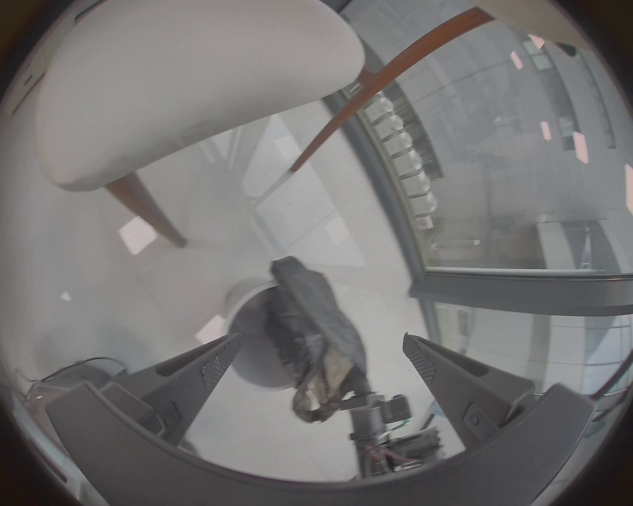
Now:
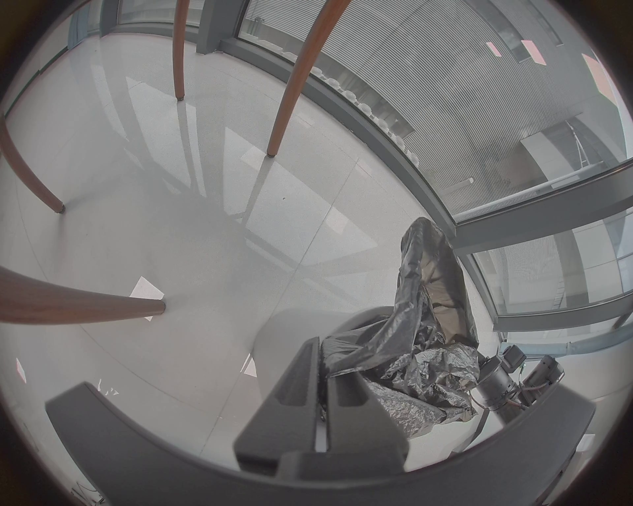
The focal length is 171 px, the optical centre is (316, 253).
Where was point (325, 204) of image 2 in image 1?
[317, 218]
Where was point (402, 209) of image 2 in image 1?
[379, 244]
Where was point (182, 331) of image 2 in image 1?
[188, 264]
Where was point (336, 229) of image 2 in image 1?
[317, 238]
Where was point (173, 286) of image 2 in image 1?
[193, 233]
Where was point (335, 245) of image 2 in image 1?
[312, 249]
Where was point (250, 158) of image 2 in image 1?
[276, 164]
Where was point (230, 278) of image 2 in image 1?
[233, 242]
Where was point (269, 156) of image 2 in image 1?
[292, 169]
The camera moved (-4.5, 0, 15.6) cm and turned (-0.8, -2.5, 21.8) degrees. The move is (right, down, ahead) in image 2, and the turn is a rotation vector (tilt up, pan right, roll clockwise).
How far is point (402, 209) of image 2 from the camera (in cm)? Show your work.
Match in image 1: (379, 244)
Lens distortion: too large to triangulate
Depth ~ 62.0 cm
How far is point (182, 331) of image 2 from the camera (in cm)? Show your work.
Match in image 1: (188, 264)
Lens distortion: too large to triangulate
Depth ~ 24.6 cm
